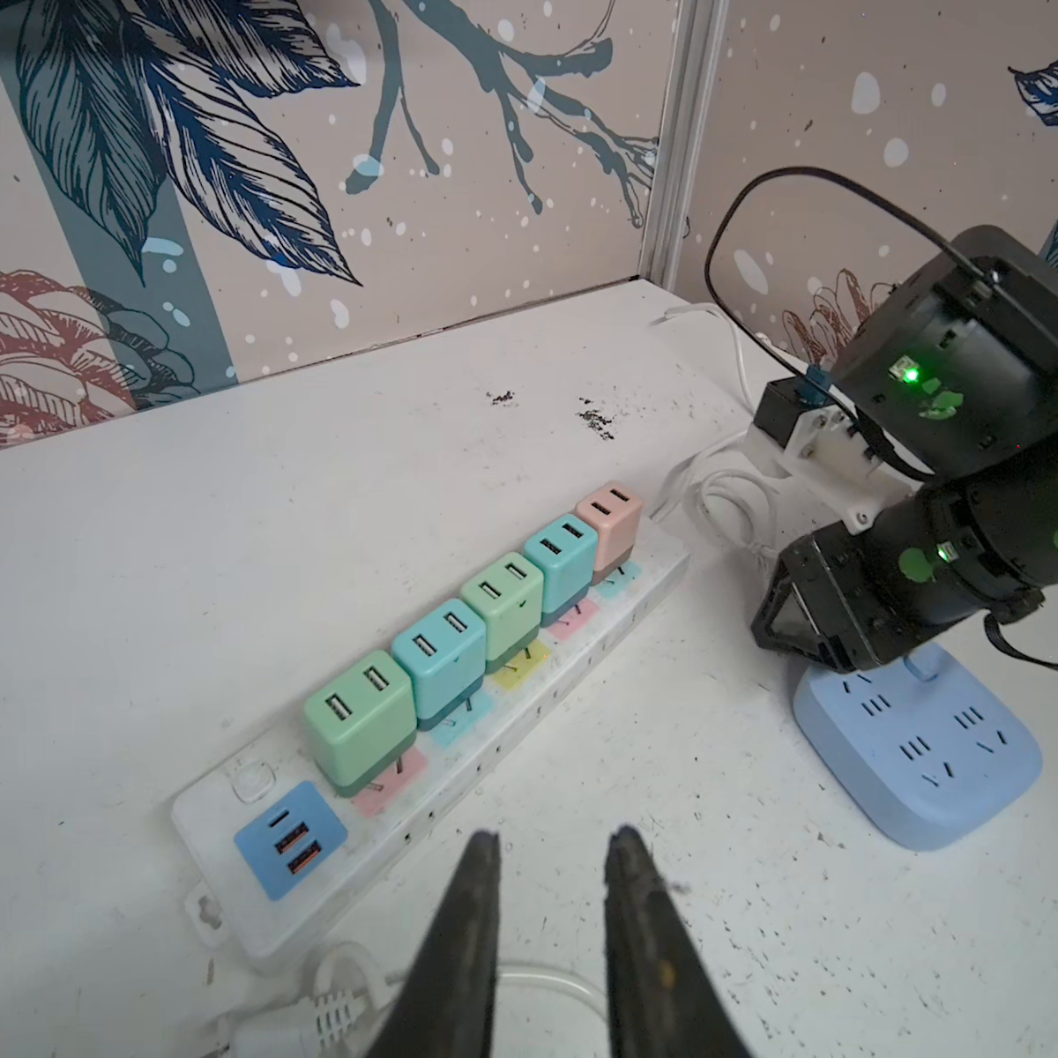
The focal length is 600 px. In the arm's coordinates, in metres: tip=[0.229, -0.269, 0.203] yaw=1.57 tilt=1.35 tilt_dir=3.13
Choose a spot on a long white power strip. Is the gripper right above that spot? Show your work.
Long white power strip: at (440, 805)
Going straight down, the gripper lands: below the picture
Error right in the picture ≈ -0.034 m
Error up in the picture ≈ 0.092 m
Picture right, in the arm's axes = (cos(yaw), sin(yaw)) = (cos(1.57), sin(1.57)) = (0.001, 1.000)
Picture up, in the arm's axes = (-sin(yaw), cos(yaw)) = (-1.000, 0.001)
Move = error right · picture right + error up · picture up = -0.034 · (0.001, 1.000) + 0.092 · (-1.000, 0.001) = (-0.092, -0.034) m
Goal = tip + move = (0.229, -0.269) + (-0.092, -0.034) = (0.137, -0.303) m
Length of the move = √((-0.092)² + (-0.034)²) = 0.098 m
Lined up (within 0.02 m)? 0.098 ≥ 0.02, so no
